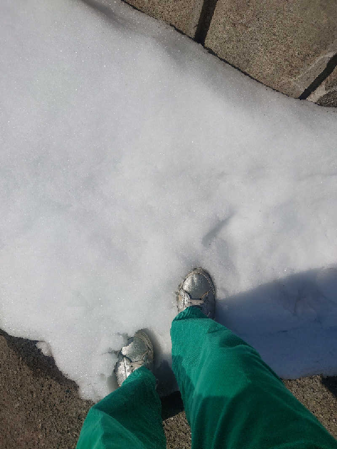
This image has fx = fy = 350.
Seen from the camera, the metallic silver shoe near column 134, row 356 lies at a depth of 89.9 cm.
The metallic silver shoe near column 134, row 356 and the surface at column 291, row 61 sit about 80.9 cm from each other.
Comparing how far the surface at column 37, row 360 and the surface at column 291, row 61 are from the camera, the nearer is the surface at column 291, row 61.
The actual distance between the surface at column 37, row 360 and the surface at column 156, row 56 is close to 83.5 cm.
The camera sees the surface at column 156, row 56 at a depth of 85.5 cm.
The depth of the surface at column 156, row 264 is 90.8 cm.
